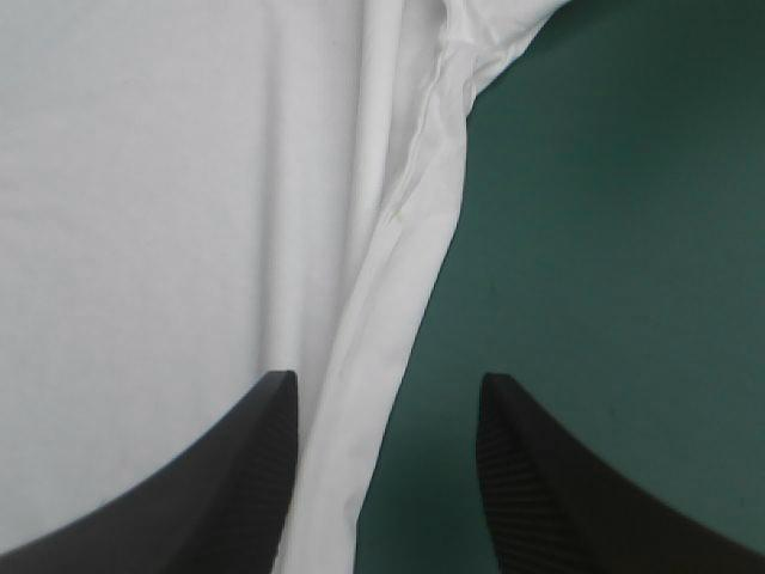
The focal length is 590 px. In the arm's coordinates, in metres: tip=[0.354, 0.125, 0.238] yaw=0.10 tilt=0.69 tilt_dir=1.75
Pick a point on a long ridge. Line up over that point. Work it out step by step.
Long ridge: pixel (401, 226)
Spot straight below the gripper: (401, 440)
Error right in the image ≈ -0.002 m
Error up in the image ≈ 0.105 m
Image right, in the arm's axes = (cos(yaw), sin(yaw)) = (cos(0.10), sin(0.10)) = (0.995, 0.100)
Image up, in the arm's axes = (-sin(yaw), cos(yaw)) = (-0.100, 0.995)
Move = error right * image right + error up * image up = -0.002 * (0.995, 0.100) + 0.105 * (-0.100, 0.995) = (-0.012, 0.104) m
New position = tip + move = (0.354, 0.125) + (-0.012, 0.104) = (0.342, 0.229) m
Length of the move = sqrt((-0.012)^2 + 0.104^2) = 0.105 m
Lined up already (within 0.02 m)? 0.105 >= 0.02, so no
